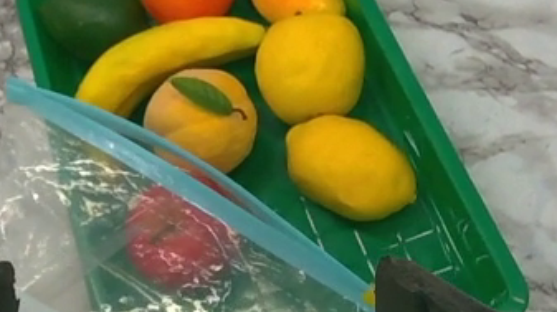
<question>Find the green tray at pixel (447, 233) in the image. Is the banana to the right or left of it?
(A) left
(B) right</question>
<answer>A</answer>
<question>right or left: where does the red apple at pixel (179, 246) have to go to get to the green tray at pixel (447, 233)?
(A) right
(B) left</question>
<answer>A</answer>
<question>if the fingers only open to 13 centimetres, is the red apple too wide for them?
(A) Yes
(B) No</question>
<answer>B</answer>
<question>Starting at the green tray at pixel (447, 233) in the picture, would you move down or up to reach the banana?
(A) down
(B) up</question>
<answer>B</answer>
<question>Which vertical direction in the image is the red apple from the banana? Choose up or down.
(A) down
(B) up</question>
<answer>A</answer>
